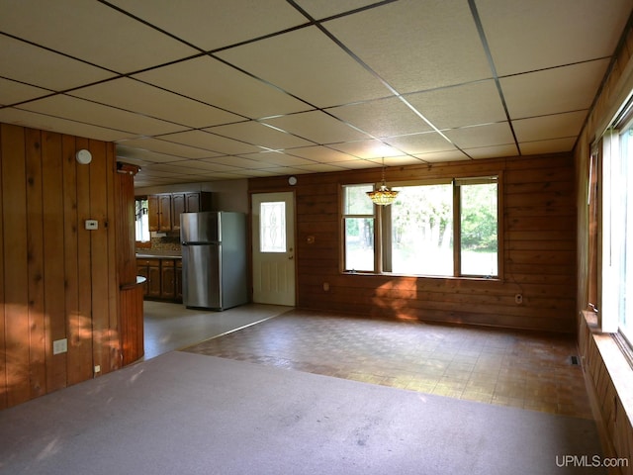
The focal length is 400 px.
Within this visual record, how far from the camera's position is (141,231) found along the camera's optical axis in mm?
8367

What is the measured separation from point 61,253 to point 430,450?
3260 mm

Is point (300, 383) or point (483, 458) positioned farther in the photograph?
point (300, 383)

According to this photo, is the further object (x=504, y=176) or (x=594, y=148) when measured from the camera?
(x=504, y=176)

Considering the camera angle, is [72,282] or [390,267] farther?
[390,267]

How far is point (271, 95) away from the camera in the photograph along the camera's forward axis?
2.58m

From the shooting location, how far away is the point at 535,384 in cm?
339

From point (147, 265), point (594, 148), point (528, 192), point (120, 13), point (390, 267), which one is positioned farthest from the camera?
point (147, 265)

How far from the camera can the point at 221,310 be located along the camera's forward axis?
6.58 metres

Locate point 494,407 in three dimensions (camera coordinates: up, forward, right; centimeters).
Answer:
(-125, 298, 131)

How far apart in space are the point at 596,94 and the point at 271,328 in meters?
4.31

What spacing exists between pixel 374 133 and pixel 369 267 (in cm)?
291

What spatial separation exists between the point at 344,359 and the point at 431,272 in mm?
2327

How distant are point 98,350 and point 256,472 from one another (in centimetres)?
229

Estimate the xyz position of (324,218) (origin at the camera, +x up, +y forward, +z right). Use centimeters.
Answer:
(31, 648, 14)

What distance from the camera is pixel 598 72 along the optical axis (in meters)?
2.26

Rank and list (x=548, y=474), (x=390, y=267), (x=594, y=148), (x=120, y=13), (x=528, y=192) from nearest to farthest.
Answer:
(x=120, y=13) → (x=548, y=474) → (x=594, y=148) → (x=528, y=192) → (x=390, y=267)

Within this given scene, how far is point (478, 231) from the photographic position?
5465 millimetres

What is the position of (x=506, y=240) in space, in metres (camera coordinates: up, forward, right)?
(-0.04, 5.23, 2.47)

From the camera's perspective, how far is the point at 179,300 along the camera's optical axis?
7371mm

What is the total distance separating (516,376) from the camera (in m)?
3.58

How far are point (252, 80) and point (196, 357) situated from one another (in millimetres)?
3015

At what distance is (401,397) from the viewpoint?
10.4 feet
